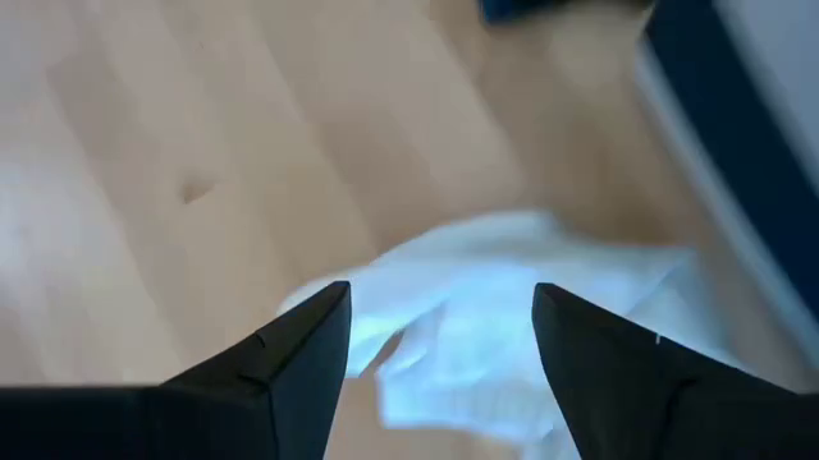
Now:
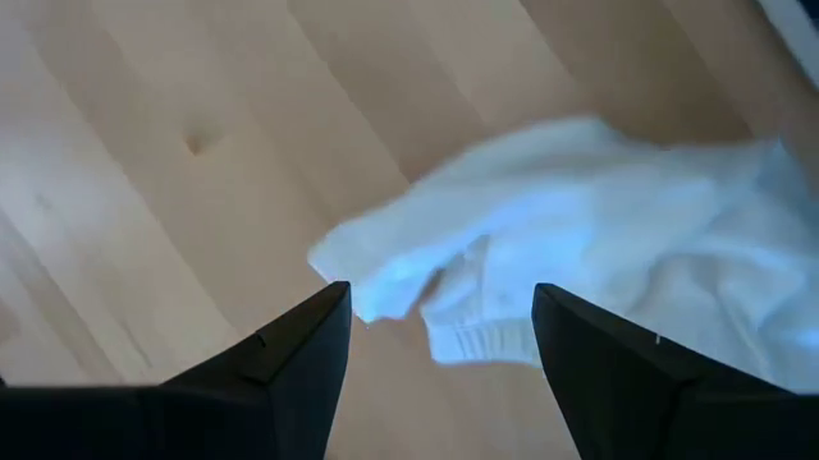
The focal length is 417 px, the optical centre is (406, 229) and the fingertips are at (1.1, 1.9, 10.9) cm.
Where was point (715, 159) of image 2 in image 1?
[636, 255]
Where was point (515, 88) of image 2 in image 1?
[479, 181]
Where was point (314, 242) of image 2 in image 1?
[283, 295]
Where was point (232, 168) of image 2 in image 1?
[216, 219]
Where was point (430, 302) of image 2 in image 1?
[388, 362]
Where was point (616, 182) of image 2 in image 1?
[557, 268]
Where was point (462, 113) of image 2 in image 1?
[431, 197]
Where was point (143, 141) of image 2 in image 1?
[137, 185]
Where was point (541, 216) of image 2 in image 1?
[494, 292]
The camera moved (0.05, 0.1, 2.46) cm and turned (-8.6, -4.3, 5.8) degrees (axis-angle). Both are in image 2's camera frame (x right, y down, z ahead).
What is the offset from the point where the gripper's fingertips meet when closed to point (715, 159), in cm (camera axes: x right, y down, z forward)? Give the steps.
In image 1: (636, 255)
Lens distortion: small, but the shift is too small to rely on once the turn is undone
Estimated depth ≈ 18.7 cm
Right of the camera ≈ 14.1 cm
Down from the camera ≈ -3.2 cm
From the fingertips = (right, down, depth) - fingertips = (14.1, -3.2, 18.7) - (1.1, 1.9, 10.9) = (13.0, -5.1, 7.8) cm
Would closing now pinch that exact spot? no
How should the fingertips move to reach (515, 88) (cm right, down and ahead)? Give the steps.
In image 1: (479, 181)
Lens distortion: small
With the camera's turn undone = (479, 181) rotated by (8.6, 4.3, -5.8) degrees = (506, 106)
Parallax in y = 106 - 88 = 18 px
Pixels from centre = 106 - 229 = -123 px
Depth = (focal length * move down - pixels from centre * move ahead) / parallax = (417 * 0.1 - (-123) * 2.46) / 18 = (41.7 - (-302.58)) / 18 = 344.28 / 18 = 19.1 cm
Right of the camera = (x - centre x) * depth / focal length = (515 - 406) * 19.1 / 417 = 5.0 cm
Down from the camera = (y - centre y) * depth / focal length = (88 - 229) * 19.1 / 417 = -6.5 cm
From the fingertips = (right, down, depth) - fingertips = (5.0, -6.5, 19.1) - (1.1, 1.9, 10.9) = (3.9, -8.4, 8.2) cm
Would closing now pinch that exact spot? no
